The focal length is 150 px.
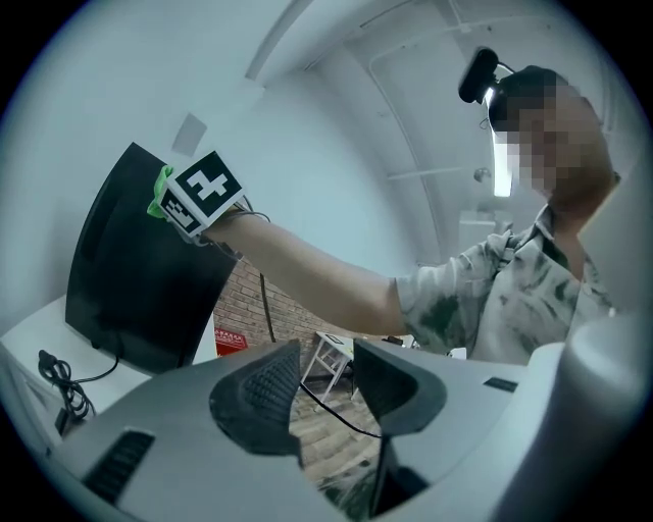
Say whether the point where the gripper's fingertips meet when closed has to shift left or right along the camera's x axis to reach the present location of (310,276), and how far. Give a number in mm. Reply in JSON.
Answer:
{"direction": "left", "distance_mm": 28}

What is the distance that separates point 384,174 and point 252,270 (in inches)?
86.37

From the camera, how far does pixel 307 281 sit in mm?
192

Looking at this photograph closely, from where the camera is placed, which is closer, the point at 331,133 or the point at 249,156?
the point at 249,156

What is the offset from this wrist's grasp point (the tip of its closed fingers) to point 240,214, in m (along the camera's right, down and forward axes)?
(-0.119, -0.114, 0.068)

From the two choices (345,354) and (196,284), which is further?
(345,354)

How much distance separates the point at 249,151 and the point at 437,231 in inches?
129.15

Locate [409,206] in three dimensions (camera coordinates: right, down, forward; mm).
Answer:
(1506, -1008, 2504)

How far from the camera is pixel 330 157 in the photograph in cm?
136.9

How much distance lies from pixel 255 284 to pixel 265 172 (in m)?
0.887

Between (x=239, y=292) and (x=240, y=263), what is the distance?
23.0 cm

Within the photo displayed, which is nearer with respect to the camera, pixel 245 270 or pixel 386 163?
pixel 245 270

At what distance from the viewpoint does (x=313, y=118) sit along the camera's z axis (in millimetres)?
1168

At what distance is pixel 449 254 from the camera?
295.7 cm

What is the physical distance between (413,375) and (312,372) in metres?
2.228

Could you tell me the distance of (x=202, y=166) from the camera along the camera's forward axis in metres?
0.115

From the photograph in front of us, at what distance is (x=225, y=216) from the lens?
170mm

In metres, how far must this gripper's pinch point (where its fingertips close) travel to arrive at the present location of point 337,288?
0.084

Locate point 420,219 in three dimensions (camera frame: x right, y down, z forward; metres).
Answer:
(1.806, -0.810, 2.624)

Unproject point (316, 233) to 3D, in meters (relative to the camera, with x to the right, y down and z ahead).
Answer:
(-0.088, -0.254, 1.381)

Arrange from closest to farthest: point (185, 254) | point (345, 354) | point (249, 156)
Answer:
point (185, 254) < point (249, 156) < point (345, 354)

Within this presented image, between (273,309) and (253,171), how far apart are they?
3.752ft

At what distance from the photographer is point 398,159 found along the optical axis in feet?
6.013

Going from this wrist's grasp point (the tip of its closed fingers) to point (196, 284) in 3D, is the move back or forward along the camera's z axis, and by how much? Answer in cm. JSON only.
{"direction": "forward", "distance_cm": 16.6}

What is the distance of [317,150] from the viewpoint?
1261mm

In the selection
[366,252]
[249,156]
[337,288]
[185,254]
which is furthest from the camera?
[366,252]

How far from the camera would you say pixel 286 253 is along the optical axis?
0.616ft
